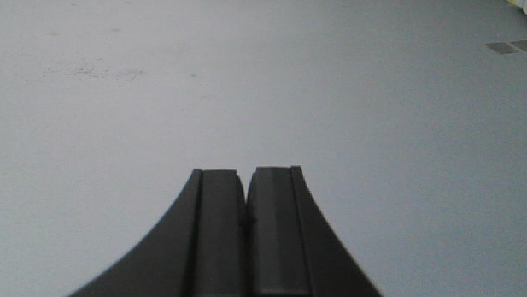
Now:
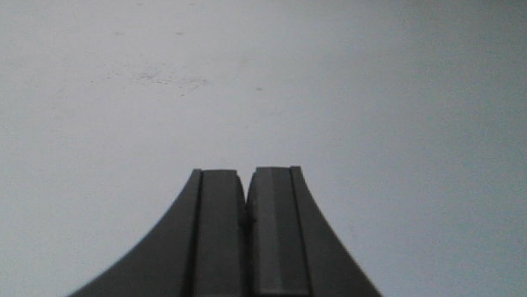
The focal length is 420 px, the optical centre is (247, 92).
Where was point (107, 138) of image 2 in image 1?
[45, 130]
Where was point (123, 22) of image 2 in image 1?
[57, 23]
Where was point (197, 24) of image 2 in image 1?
[133, 20]
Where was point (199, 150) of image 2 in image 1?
[137, 133]
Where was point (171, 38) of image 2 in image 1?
[107, 35]
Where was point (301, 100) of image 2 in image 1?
[233, 83]
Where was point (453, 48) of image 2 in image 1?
[368, 29]
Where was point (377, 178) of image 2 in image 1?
[299, 143]
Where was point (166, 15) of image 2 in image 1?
[101, 14]
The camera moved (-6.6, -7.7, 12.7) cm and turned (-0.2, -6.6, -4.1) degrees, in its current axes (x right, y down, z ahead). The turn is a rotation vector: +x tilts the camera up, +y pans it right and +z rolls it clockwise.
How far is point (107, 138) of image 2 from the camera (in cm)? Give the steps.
In image 1: (45, 130)
Lens distortion: small
With the camera's turn undone = (45, 130) rotated by (0.2, 6.6, 4.1) degrees = (100, 115)
Disparity in y = 115 - 138 = -23 px
Pixels from centre = 115 - 92 = 23 px
Depth = (focal length × move down - pixels from centre × move ahead) / disparity = (420 × (-7.7) - 23 × 12.7) / (-23) = (-3234 - 292.1) / (-23) = -3526.1 / (-23) = 153.3 cm
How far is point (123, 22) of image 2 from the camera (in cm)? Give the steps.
In image 1: (57, 23)
Lens distortion: small
With the camera's turn undone = (57, 23) rotated by (0.2, 6.6, 4.1) degrees = (118, 13)
Disparity in y = 13 - 22 = -9 px, too small to triangulate
Depth ≈ 247.4 cm
